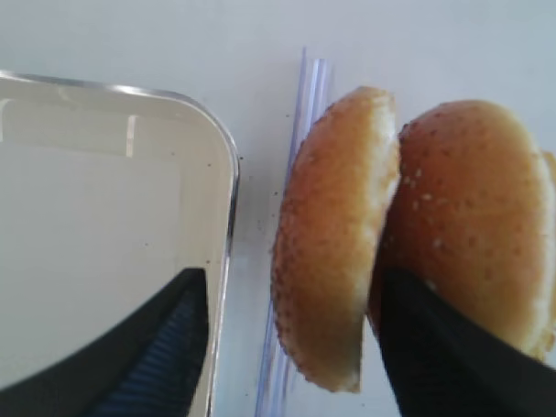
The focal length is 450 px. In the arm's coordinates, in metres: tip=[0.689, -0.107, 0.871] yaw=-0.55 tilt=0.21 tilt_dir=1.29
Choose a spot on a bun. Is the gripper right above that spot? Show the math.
Bun: pixel (344, 173)
Where the gripper would land: (294, 297)
Offset right in the image ≈ 0.012 m
Offset up in the image ≈ 0.036 m
Image right, in the arm's axes = (cos(yaw), sin(yaw)) = (cos(-0.55), sin(-0.55)) = (0.853, -0.523)
Image up, in the arm's axes = (-sin(yaw), cos(yaw)) = (0.523, 0.853)
Move = offset right × image right + offset up × image up = 0.012 × (0.853, -0.523) + 0.036 × (0.523, 0.853) = (0.029, 0.024) m
Goal = tip + move = (0.689, -0.107) + (0.029, 0.024) = (0.718, -0.083) m
Distance to move = √(0.029² + 0.024²) = 0.038 m
Lined up (within 0.02 m)? 0.038 ≥ 0.02, so no
